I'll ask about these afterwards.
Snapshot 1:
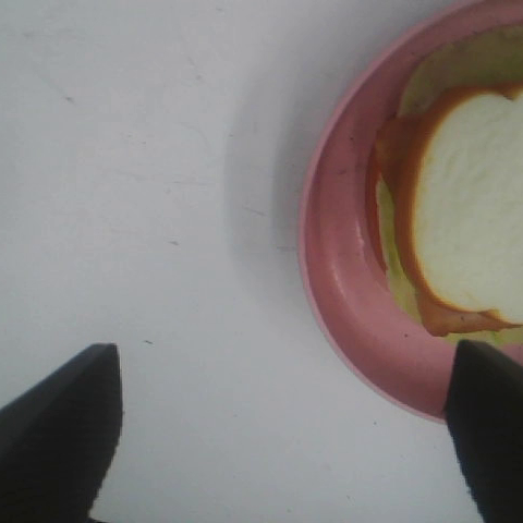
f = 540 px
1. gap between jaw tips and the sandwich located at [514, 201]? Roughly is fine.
It's 149 millimeters.
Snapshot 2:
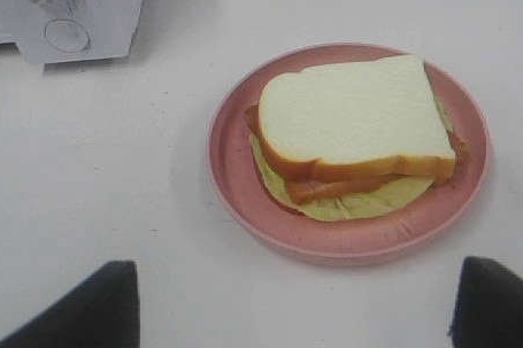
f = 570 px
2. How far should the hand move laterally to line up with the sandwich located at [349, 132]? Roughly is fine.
About 43 millimeters right, I think.
